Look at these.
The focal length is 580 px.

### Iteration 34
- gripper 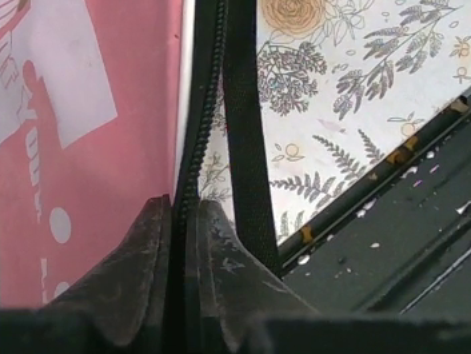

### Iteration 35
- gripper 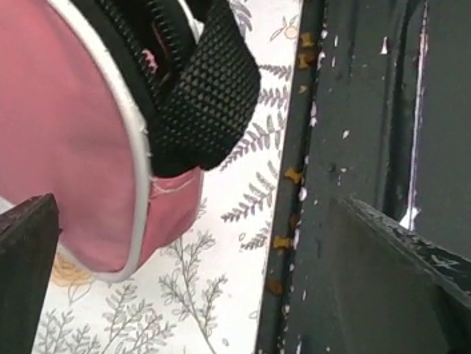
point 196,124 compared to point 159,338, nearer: point 196,124
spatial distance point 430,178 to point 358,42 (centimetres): 9.1
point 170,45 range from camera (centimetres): 13.3
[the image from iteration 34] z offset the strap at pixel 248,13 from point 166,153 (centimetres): 21.0
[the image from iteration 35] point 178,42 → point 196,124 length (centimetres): 2.0
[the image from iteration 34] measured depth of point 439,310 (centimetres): 34.3
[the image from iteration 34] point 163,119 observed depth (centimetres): 14.0
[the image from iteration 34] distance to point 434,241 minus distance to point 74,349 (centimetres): 31.2
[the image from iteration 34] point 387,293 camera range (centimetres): 34.1
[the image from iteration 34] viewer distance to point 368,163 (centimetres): 34.9
